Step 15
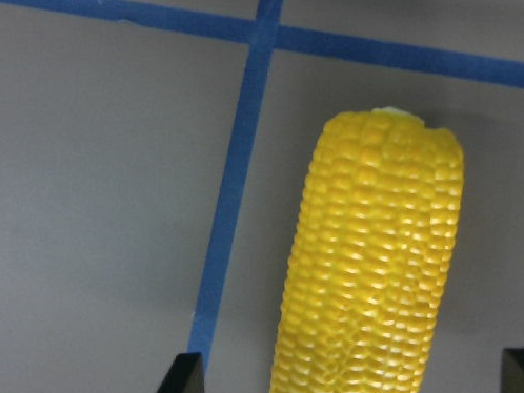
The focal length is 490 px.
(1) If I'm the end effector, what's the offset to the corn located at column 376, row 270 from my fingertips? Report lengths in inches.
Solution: In the tool frame, the corn located at column 376, row 270 is offset from the fingertips by 0.3 inches right, 1.4 inches up and 0.5 inches back.
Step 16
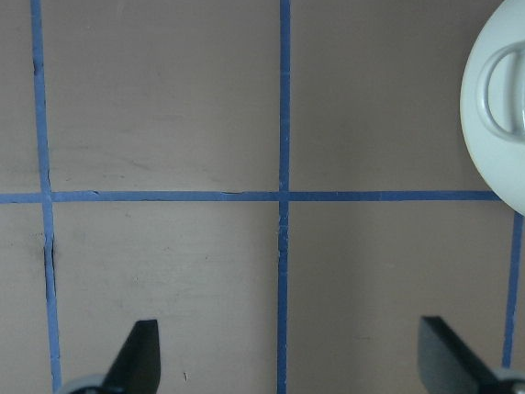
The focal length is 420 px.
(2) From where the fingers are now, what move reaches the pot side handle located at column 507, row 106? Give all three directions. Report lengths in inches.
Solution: Expressed in the hand's own frame, the displacement to the pot side handle located at column 507, row 106 is 7.0 inches right, 3.6 inches up and 6.4 inches forward.
